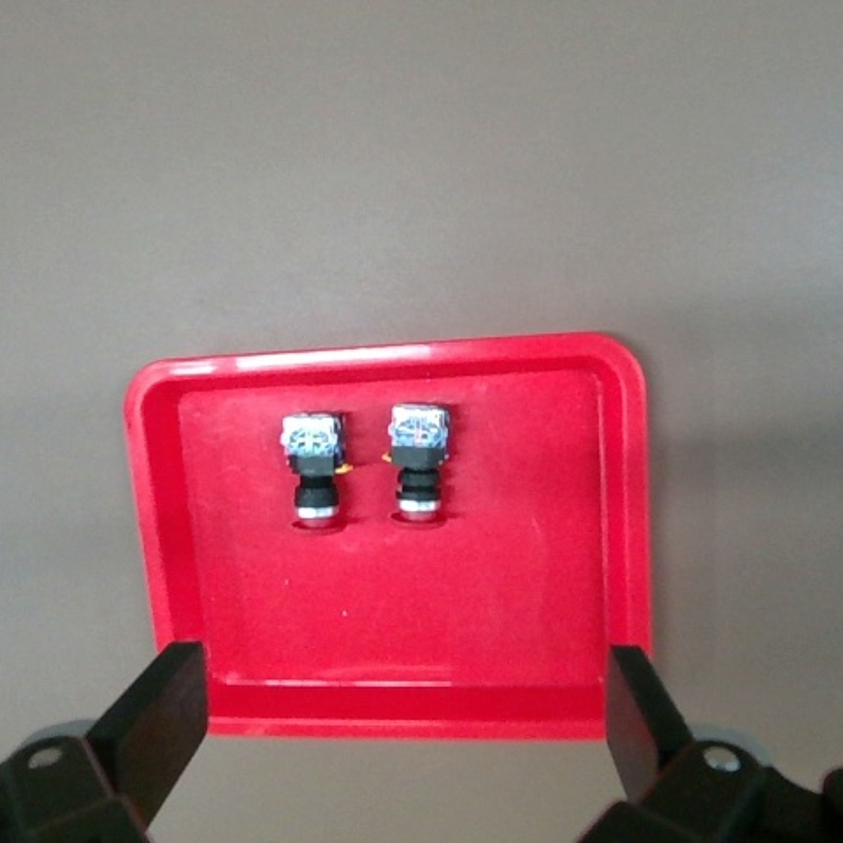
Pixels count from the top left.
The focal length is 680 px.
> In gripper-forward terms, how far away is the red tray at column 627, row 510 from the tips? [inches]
10.1 in in the pointing direction.
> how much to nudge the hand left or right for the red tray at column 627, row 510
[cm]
I'd say 12.0 cm to the right.
